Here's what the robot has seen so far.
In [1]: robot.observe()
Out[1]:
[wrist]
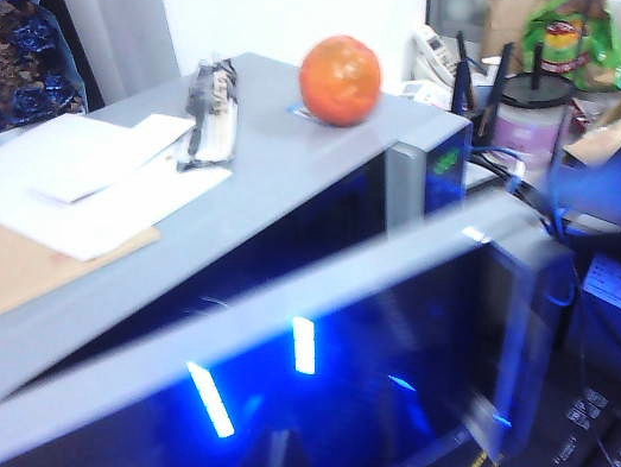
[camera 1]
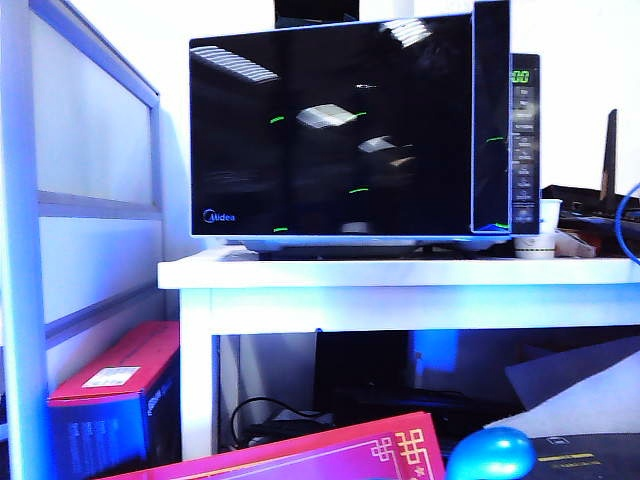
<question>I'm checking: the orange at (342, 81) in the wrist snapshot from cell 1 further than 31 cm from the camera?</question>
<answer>Yes</answer>
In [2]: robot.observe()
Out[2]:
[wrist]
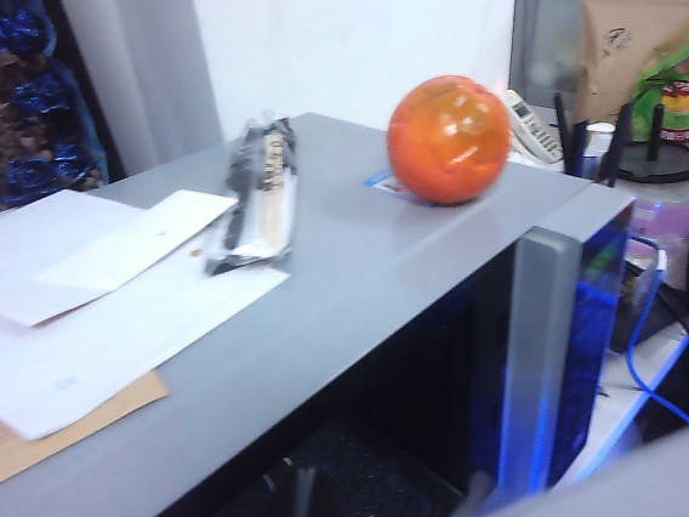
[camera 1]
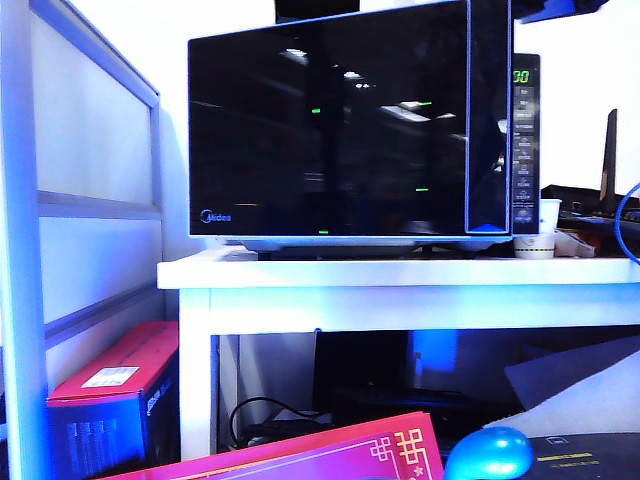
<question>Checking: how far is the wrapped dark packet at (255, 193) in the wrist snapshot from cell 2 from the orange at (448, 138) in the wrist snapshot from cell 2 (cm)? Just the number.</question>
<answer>13.5</answer>
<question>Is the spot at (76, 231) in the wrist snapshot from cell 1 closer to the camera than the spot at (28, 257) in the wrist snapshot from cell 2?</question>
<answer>No</answer>
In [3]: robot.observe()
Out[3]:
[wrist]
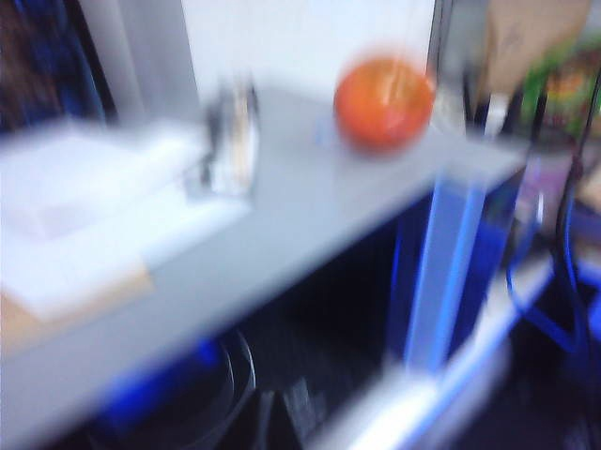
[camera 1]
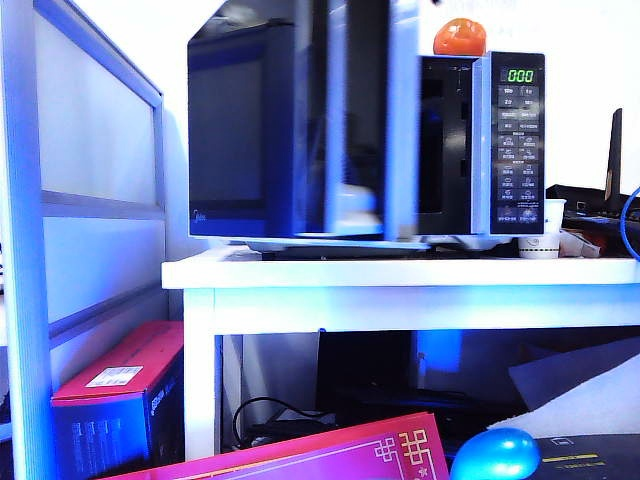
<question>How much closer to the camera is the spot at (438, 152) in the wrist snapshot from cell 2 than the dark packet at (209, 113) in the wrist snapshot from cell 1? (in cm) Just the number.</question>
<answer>20.4</answer>
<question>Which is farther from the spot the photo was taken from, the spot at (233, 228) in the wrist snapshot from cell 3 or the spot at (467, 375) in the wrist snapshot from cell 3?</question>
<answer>spot at (467, 375) in the wrist snapshot from cell 3</answer>
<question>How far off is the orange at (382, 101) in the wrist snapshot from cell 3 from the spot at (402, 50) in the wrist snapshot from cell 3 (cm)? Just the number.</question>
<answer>67.3</answer>
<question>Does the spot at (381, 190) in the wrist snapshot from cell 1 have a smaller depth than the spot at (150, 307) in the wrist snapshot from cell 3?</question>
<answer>No</answer>
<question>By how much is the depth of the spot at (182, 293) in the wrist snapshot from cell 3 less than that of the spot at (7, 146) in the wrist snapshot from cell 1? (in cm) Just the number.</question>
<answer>29.3</answer>
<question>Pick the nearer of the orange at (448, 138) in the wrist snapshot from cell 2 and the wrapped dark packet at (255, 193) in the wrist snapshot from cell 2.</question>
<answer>orange</answer>
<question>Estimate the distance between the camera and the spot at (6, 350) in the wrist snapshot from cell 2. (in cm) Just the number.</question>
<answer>26.1</answer>
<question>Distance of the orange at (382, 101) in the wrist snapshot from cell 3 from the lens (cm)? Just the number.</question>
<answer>30.0</answer>
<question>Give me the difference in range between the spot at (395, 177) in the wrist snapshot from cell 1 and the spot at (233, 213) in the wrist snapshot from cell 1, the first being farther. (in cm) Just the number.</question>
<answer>8.1</answer>
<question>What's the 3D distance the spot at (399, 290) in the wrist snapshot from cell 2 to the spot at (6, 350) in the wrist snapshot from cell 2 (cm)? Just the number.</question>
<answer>18.7</answer>
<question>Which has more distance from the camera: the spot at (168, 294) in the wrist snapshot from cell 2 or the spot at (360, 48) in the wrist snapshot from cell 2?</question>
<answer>spot at (360, 48) in the wrist snapshot from cell 2</answer>
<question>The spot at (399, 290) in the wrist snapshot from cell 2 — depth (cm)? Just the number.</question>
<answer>28.0</answer>
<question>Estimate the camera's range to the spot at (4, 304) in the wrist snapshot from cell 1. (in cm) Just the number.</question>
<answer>33.9</answer>
